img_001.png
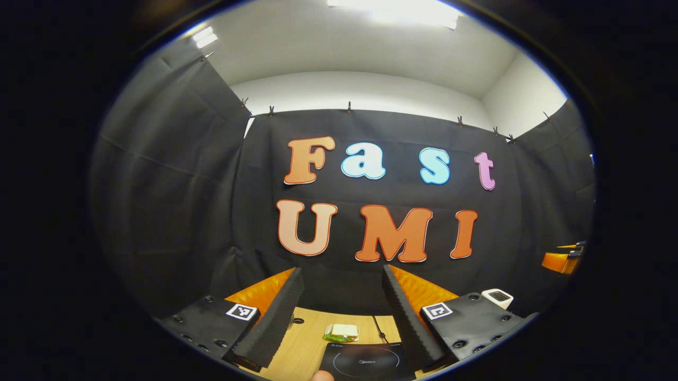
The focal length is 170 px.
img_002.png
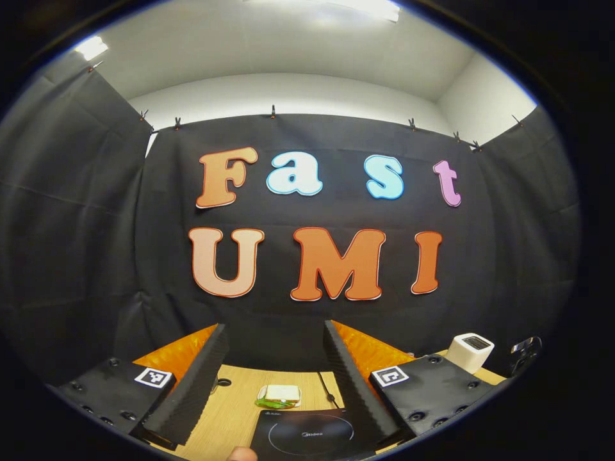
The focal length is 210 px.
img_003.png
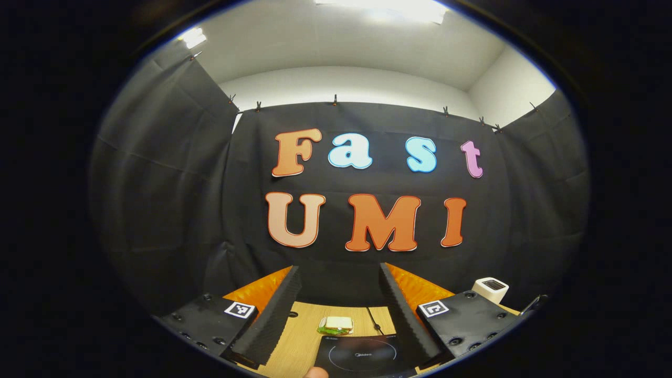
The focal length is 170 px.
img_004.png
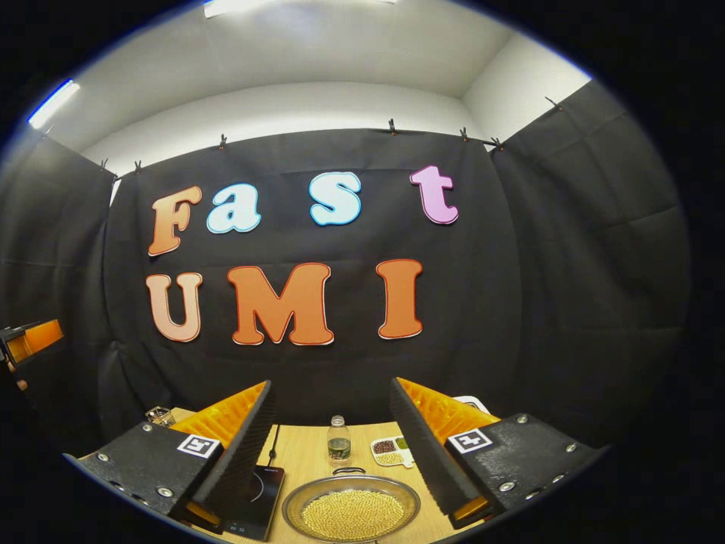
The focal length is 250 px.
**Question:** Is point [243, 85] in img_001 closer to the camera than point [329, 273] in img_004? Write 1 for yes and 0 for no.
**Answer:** 0

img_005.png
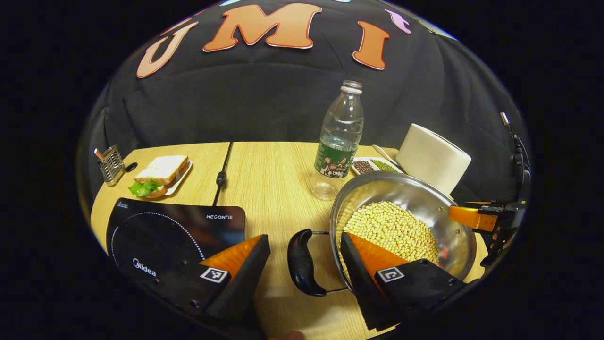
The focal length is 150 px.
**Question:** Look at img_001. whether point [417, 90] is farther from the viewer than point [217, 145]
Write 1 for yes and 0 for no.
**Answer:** 1

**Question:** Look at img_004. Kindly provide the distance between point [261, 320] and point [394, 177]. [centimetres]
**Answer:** 79.7

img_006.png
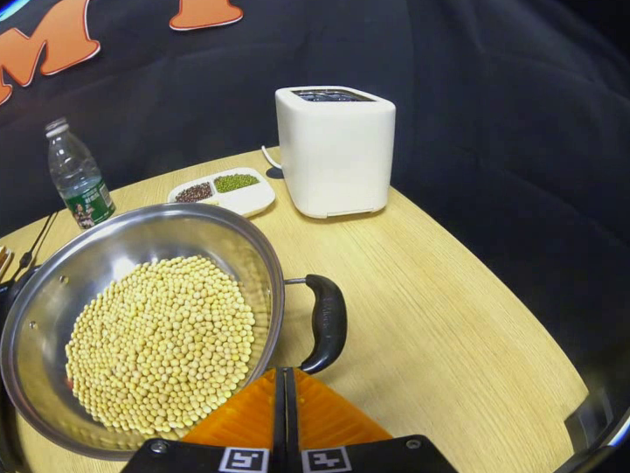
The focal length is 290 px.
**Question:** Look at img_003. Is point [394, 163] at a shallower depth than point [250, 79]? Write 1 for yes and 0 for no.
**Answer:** 1

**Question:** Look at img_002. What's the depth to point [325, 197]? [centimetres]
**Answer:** 83.1

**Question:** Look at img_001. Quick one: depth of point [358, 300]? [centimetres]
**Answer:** 72.2

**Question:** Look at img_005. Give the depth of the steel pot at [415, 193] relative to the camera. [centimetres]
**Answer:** 24.6

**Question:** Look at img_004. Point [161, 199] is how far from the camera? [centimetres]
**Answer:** 72.5

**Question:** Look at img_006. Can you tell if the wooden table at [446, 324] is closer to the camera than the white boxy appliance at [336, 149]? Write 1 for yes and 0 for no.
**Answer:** 1

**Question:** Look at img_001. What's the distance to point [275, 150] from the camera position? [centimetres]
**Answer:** 102.3

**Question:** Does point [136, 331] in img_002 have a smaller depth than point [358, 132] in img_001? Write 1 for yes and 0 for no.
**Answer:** 1

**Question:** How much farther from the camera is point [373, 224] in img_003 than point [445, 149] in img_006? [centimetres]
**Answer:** 15.4

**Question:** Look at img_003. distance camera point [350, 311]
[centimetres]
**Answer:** 61.4

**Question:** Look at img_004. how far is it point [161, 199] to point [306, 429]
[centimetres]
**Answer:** 118.8

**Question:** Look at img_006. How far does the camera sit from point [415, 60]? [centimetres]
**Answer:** 54.4

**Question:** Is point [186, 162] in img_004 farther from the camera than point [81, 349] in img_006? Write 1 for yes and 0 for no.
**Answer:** 1

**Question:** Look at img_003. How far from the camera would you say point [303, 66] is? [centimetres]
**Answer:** 216.3

